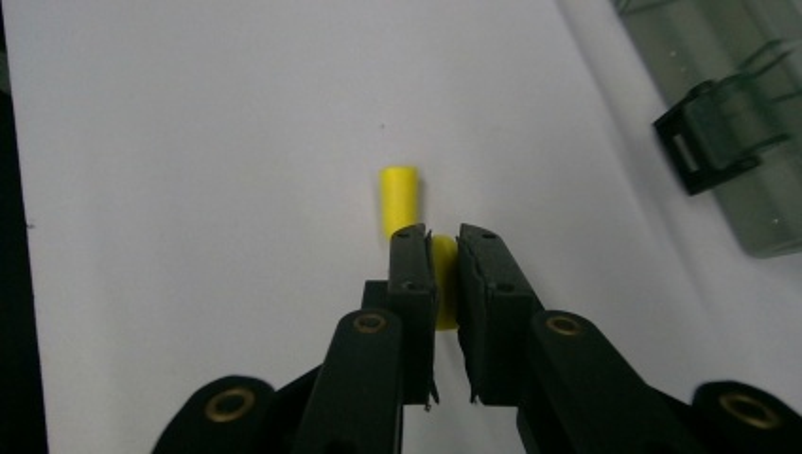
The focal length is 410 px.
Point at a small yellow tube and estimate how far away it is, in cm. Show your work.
Position in the image: (396, 176)
Endpoints: (383, 202), (417, 202)
Span in the image = 417 − 383 = 34 px
Real span ≈ 1.1 cm
Distance from the camera = focal length × real span / span in the image = 410 × 1.1 / 34 = 13.3 cm
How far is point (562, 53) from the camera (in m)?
0.149
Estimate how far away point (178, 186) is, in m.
0.146
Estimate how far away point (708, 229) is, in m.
0.131
